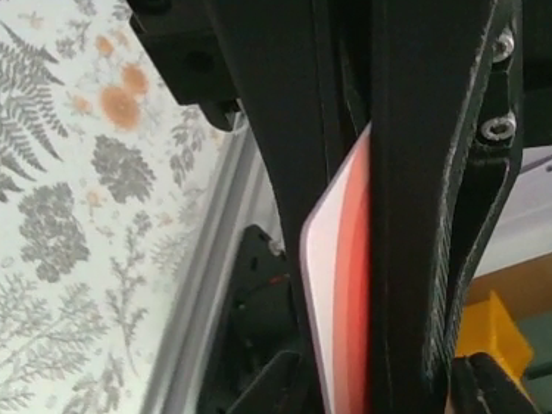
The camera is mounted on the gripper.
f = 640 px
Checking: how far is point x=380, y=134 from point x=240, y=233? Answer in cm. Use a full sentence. Going straight from point x=380, y=134 to point x=240, y=233 covers 54.7 cm.
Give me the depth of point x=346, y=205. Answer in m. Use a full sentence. Point x=346, y=205 sits 0.078 m from the camera.
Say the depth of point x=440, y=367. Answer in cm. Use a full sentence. Measured from the camera, point x=440, y=367 is 8.7 cm away.
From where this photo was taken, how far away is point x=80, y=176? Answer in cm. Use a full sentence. Measured from the camera, point x=80, y=176 is 50.0 cm away.
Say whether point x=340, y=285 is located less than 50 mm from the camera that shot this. no
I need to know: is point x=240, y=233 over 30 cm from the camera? yes
